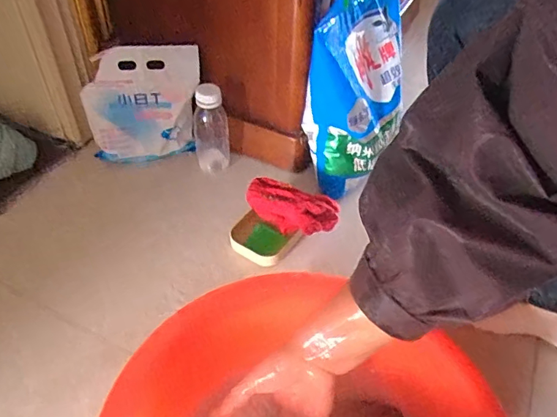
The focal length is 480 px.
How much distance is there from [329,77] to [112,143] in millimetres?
394

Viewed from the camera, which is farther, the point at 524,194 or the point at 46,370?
the point at 46,370

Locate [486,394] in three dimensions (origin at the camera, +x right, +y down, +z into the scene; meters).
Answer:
(0.202, 0.180, 0.460)

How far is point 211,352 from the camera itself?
0.51 metres

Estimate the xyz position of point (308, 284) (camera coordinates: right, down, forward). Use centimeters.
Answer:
(3.3, 8.4, 52.5)

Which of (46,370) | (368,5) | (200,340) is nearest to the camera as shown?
(200,340)

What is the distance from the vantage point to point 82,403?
0.55 metres

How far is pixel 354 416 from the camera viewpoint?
511 millimetres

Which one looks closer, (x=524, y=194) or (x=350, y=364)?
(x=524, y=194)

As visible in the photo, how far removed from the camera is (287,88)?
77.3 cm

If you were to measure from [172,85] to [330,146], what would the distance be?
282 millimetres

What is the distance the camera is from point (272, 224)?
2.259 feet

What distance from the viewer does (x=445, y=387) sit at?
48.5cm

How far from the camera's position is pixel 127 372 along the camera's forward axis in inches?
17.79

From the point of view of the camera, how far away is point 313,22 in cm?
72.3

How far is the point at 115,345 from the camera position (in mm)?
608

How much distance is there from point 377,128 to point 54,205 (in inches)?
21.05

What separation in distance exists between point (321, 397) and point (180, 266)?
0.32m

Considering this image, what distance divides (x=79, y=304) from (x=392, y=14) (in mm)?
630

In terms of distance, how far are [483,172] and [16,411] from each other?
22.31 inches

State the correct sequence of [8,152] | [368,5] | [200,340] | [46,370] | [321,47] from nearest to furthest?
[200,340] < [46,370] < [321,47] < [368,5] < [8,152]

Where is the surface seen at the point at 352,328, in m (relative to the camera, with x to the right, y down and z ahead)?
(0.067, 0.108, 0.431)
